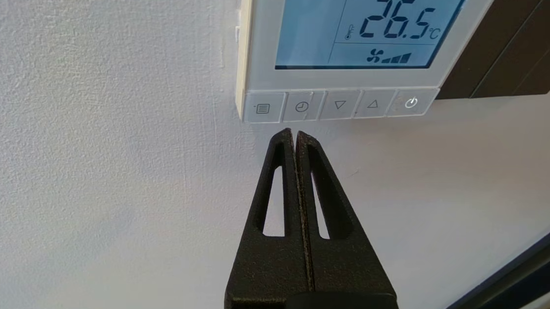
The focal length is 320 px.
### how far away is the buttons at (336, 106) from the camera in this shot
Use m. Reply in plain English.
The estimated depth of the buttons at (336, 106) from the camera is 0.131 m.

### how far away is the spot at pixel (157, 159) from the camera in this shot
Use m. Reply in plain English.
The depth of the spot at pixel (157, 159) is 0.150 m.

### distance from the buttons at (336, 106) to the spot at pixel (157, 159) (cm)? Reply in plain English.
A string stretched from the buttons at (336, 106) to the spot at pixel (157, 159) would measure 8.6 cm.

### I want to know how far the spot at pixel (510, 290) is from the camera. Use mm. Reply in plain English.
The distance from the camera to the spot at pixel (510, 290) is 716 mm.

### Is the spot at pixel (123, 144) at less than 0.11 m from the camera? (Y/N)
N

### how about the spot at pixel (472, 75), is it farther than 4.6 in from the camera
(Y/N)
Y

